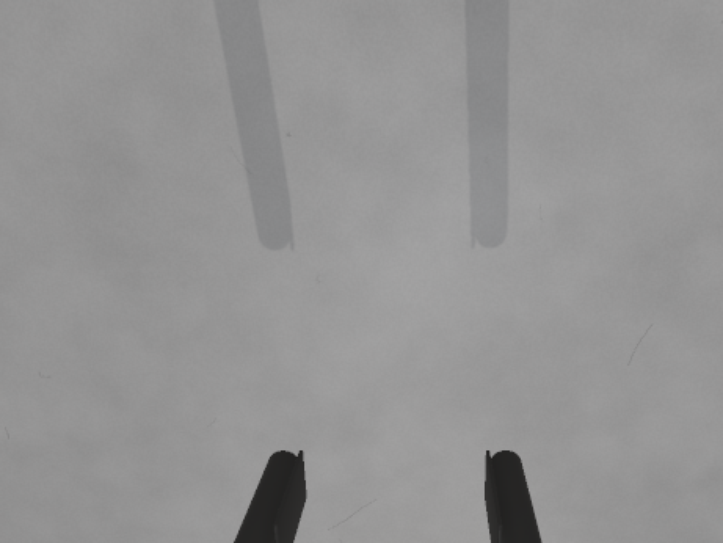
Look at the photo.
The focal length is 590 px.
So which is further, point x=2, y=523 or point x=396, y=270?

point x=2, y=523

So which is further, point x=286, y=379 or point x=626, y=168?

point x=286, y=379

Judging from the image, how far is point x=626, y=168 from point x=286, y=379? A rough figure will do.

~128 millimetres

